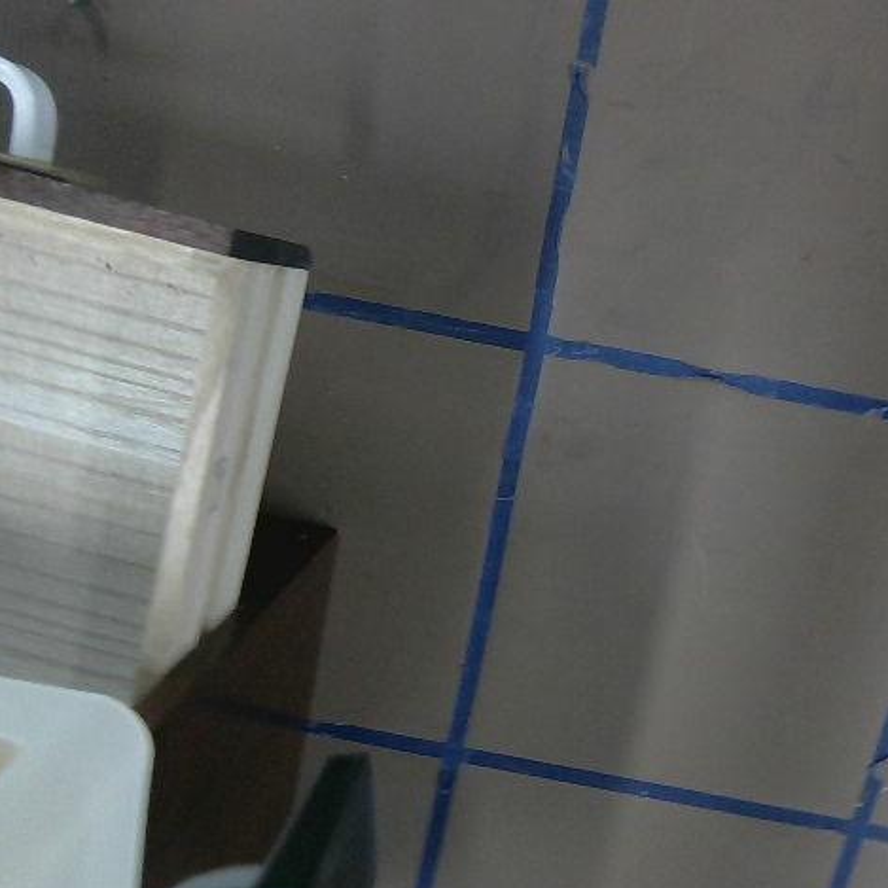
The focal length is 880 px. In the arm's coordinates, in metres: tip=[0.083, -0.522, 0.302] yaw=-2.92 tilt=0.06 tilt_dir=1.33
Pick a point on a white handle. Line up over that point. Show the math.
White handle: pixel (35, 112)
Spot straight below the gripper: (602, 465)
Gap right in the image ~ -0.186 m
Gap up in the image ~ 0.151 m
Image right, in the arm's axes = (cos(yaw), sin(yaw)) = (cos(-2.92), sin(-2.92)) = (-0.976, -0.220)
Image up, in the arm's axes = (-sin(yaw), cos(yaw)) = (0.220, -0.976)
Move = gap right * image right + gap up * image up = -0.186 * (-0.976, -0.220) + 0.151 * (0.220, -0.976) = (0.215, -0.106) m
Target = tip + move = (0.083, -0.522) + (0.215, -0.106) = (0.298, -0.628) m
Distance to move = sqrt(0.215**2 + (-0.106)**2) = 0.240 m
Lined up already (within 0.02 m)? 0.240 >= 0.02, so no
